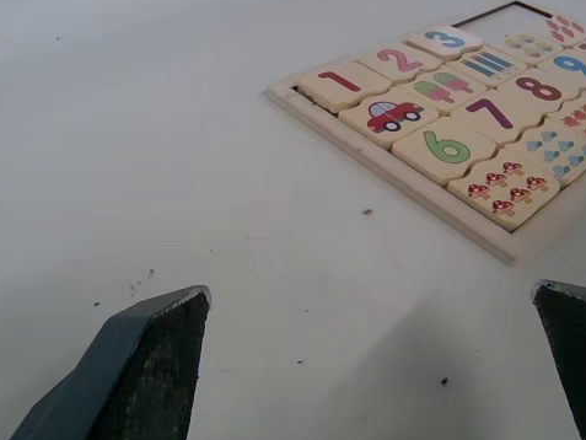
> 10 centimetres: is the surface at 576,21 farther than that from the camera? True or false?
True
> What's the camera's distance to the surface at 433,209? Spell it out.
Sixteen centimetres
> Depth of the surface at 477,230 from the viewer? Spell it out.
Sixteen centimetres
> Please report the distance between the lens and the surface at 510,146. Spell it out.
Nineteen centimetres
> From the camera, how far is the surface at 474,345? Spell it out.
Thirteen centimetres
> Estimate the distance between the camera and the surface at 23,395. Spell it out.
Eleven centimetres
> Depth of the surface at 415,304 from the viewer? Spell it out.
Fourteen centimetres
